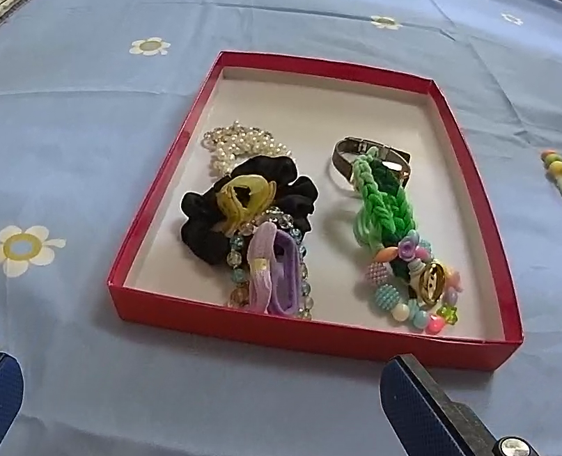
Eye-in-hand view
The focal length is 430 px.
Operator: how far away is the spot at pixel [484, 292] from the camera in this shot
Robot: 9.5 inches
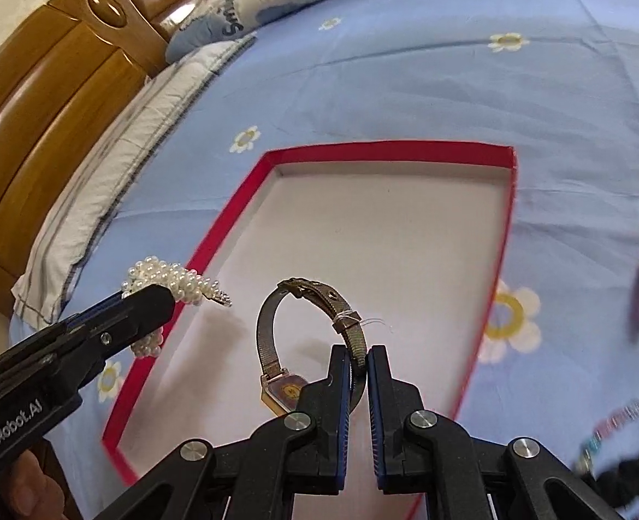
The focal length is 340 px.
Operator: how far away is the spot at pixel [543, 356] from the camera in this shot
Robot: 5.0 inches
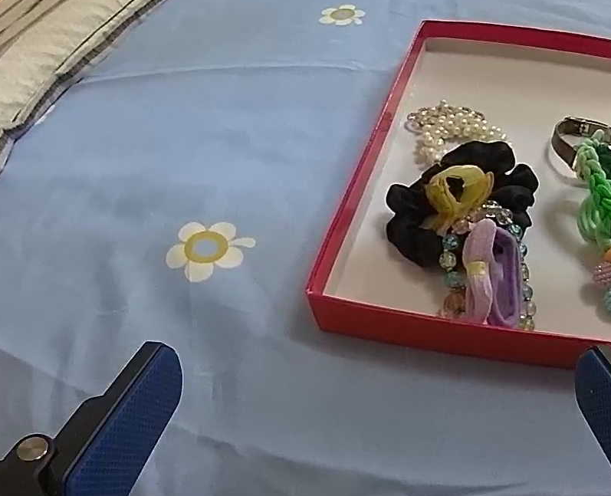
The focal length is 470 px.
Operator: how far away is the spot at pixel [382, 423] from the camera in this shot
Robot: 7.3 inches
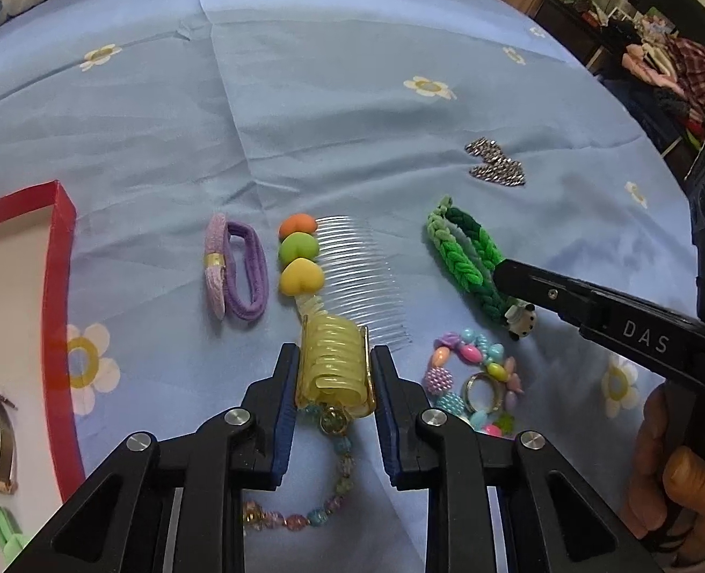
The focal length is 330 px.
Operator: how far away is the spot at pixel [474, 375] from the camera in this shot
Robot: 6.3 inches
